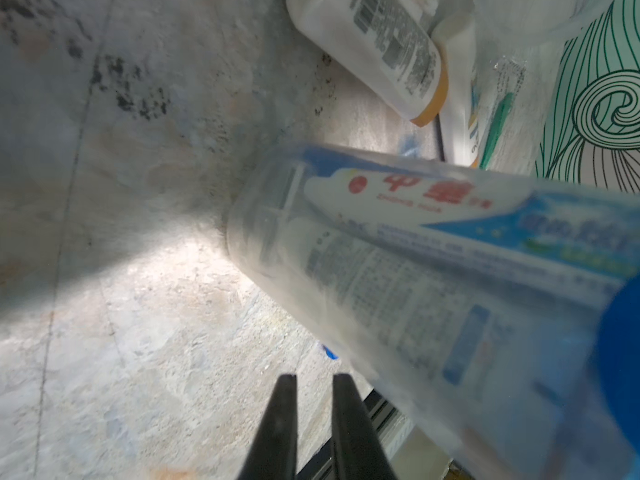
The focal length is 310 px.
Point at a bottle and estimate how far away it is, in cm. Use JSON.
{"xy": [346, 10], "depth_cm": 11.9}
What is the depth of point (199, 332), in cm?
13.9
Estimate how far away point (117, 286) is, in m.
0.11
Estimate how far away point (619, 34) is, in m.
0.48
